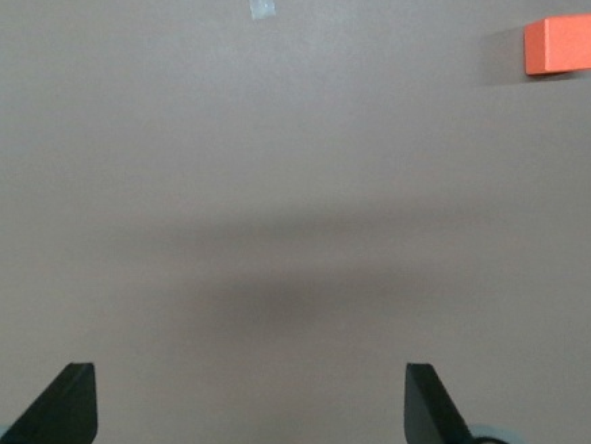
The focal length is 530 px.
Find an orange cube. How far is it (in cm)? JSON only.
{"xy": [561, 42], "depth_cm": 47.4}
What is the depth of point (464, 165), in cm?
53.4
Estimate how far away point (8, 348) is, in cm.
57.9
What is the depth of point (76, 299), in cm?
56.9
